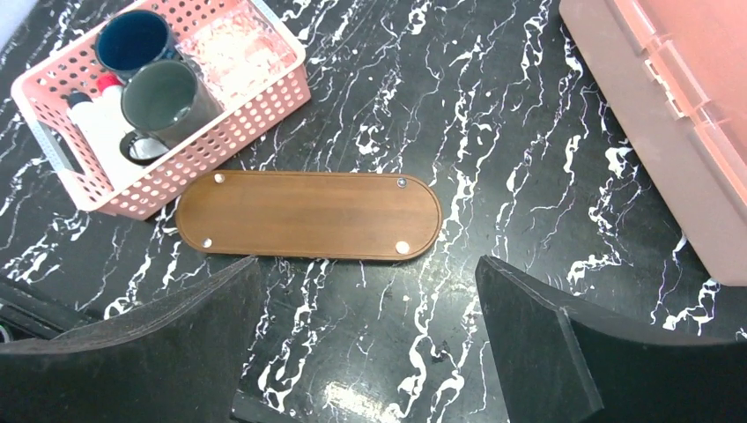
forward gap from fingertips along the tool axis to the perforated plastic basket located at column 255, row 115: 302 mm
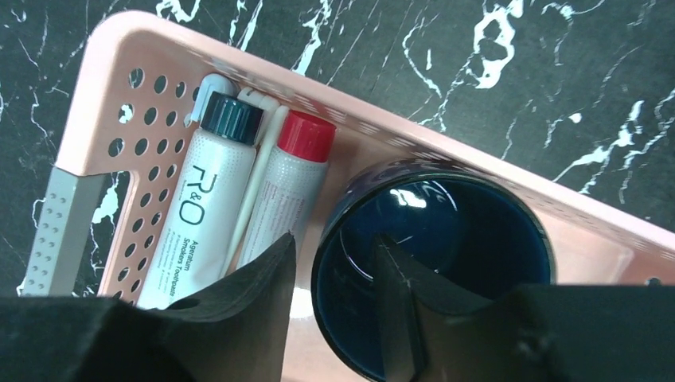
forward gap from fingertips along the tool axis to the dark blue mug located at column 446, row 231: 28 mm
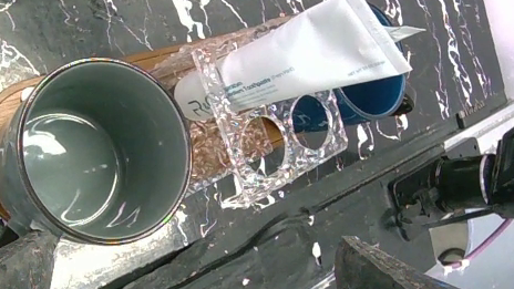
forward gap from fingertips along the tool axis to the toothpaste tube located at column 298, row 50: 119 mm
